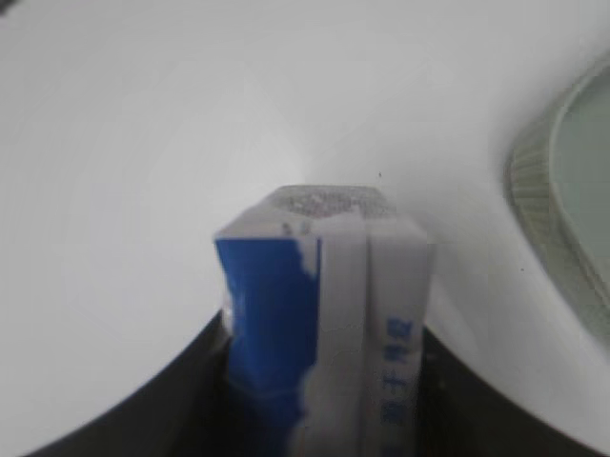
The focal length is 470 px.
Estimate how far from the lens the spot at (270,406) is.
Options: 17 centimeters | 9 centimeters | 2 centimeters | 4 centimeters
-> 9 centimeters
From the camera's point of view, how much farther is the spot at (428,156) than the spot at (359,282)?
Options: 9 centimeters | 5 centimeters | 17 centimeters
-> 17 centimeters
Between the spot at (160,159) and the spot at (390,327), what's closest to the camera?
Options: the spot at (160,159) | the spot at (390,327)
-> the spot at (390,327)
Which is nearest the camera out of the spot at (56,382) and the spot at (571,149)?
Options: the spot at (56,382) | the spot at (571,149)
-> the spot at (571,149)
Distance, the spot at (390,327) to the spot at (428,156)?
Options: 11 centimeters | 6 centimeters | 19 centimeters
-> 19 centimeters
